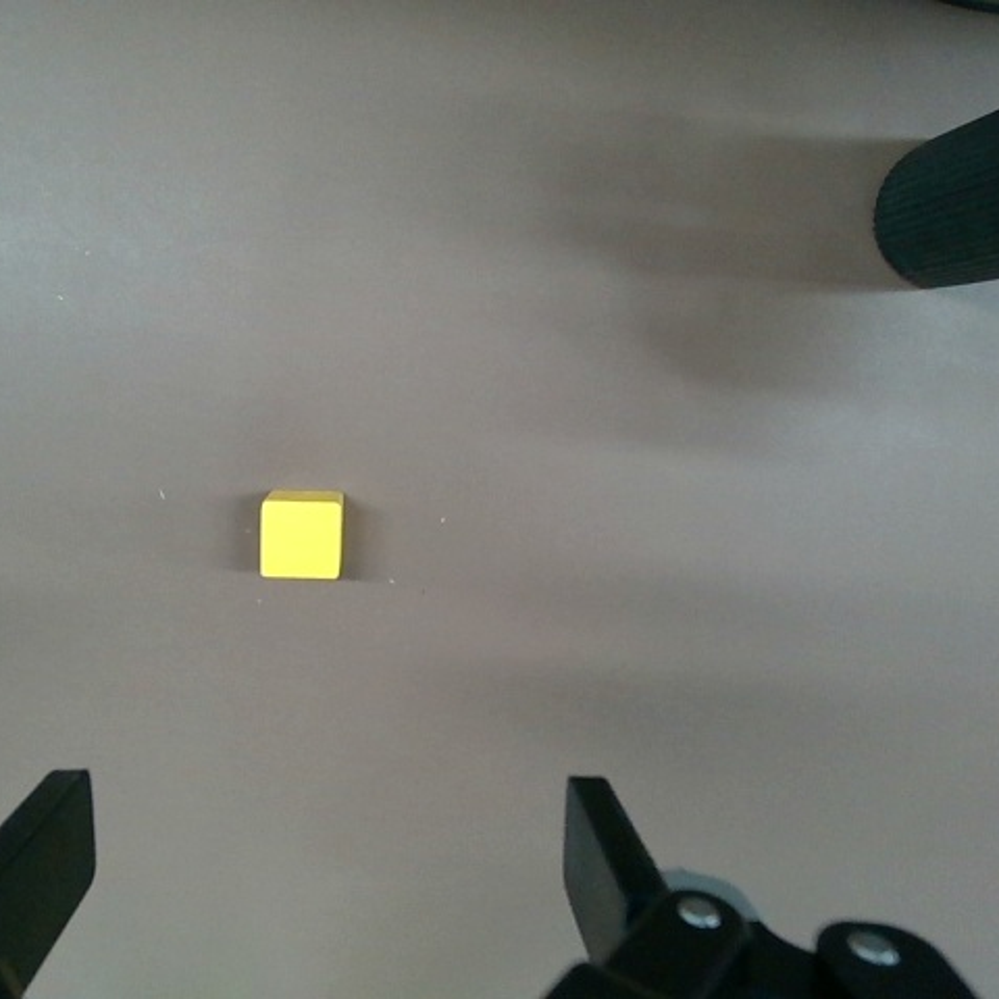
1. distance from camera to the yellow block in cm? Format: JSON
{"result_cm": 50.4}
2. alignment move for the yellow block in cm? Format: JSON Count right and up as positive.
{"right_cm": -4.3, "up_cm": 0.9}
